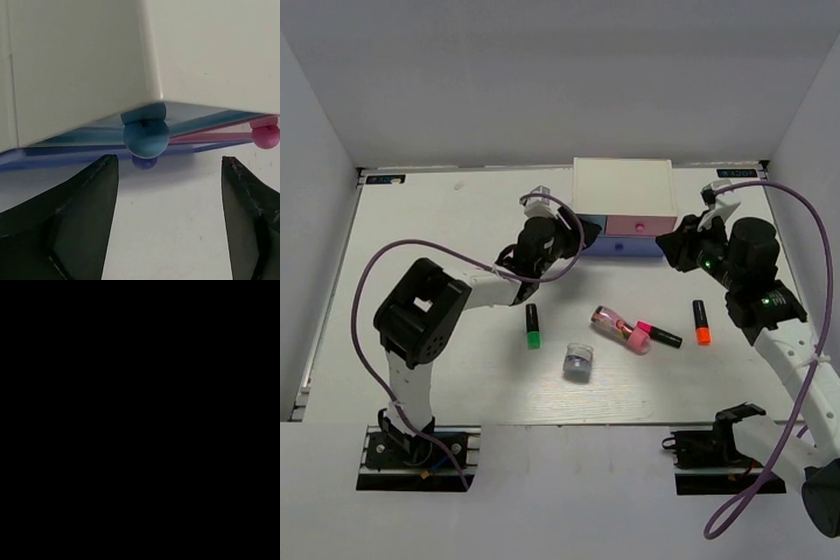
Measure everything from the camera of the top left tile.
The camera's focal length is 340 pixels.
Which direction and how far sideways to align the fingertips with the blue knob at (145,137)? 9 mm to the left.
